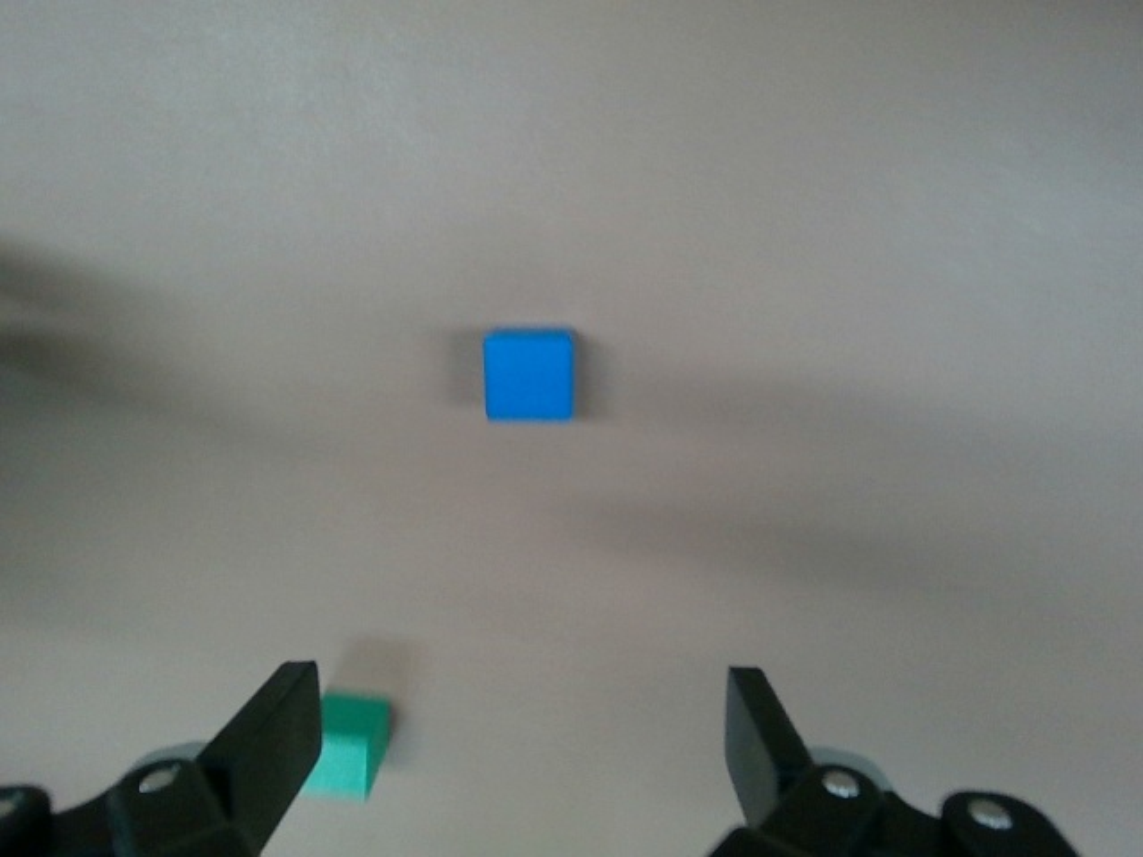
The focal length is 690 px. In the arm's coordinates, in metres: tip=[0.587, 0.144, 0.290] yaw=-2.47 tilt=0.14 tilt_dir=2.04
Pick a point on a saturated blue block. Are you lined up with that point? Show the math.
Saturated blue block: pixel (529, 361)
Where the gripper would land: (565, 427)
Gap right in the picture: about -0.020 m
Gap up in the picture: about 0.039 m
Picture right, in the arm's axes = (cos(yaw), sin(yaw)) = (cos(-2.47), sin(-2.47)) = (-0.783, -0.622)
Picture up, in the arm's axes = (-sin(yaw), cos(yaw)) = (0.622, -0.783)
Move = gap right * picture right + gap up * picture up = -0.020 * (-0.783, -0.622) + 0.039 * (0.622, -0.783) = (0.040, -0.018) m
Goal = tip + move = (0.587, 0.144) + (0.040, -0.018) = (0.627, 0.126) m
Distance to move = sqrt(0.040^2 + (-0.018)^2) = 0.044 m
Lined up (within 0.02 m)? 0.044 >= 0.02, so no
